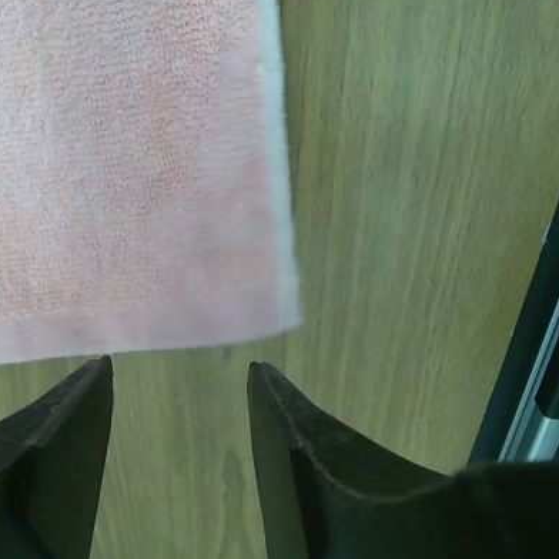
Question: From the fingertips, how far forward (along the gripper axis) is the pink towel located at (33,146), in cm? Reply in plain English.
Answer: Roughly 7.6 cm ahead of the tips.

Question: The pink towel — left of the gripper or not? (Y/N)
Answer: Y

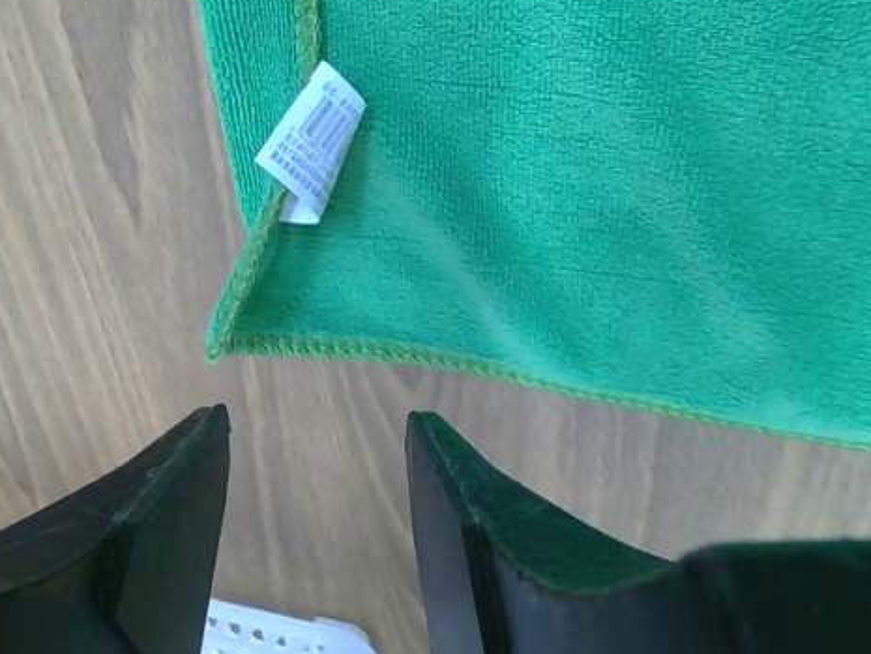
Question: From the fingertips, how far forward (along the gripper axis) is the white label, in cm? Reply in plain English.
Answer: Roughly 4.2 cm ahead of the tips.

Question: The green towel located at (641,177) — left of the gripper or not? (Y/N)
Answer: N

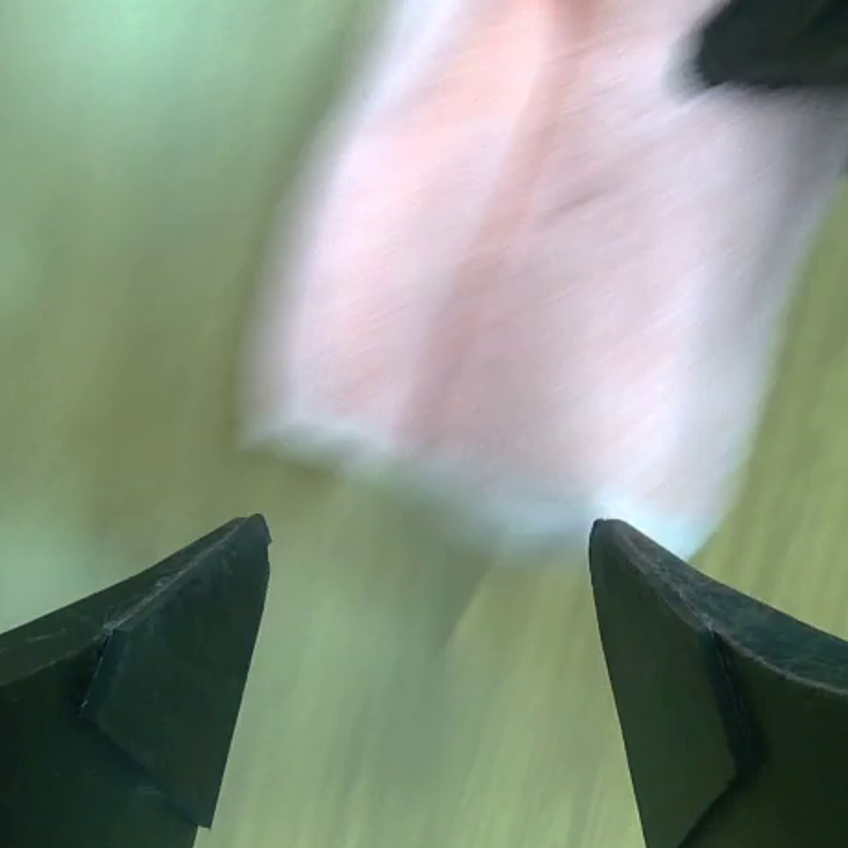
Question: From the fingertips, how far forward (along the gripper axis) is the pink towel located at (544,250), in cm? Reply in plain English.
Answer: Roughly 8.0 cm ahead of the tips.

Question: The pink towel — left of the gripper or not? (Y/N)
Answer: N

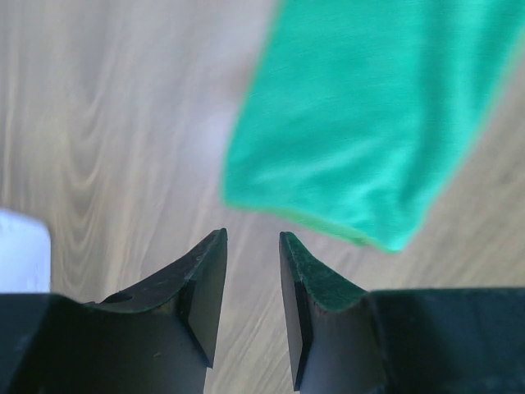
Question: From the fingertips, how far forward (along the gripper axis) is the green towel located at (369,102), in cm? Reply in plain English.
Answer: Roughly 8.9 cm ahead of the tips.

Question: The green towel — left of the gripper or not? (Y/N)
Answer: N

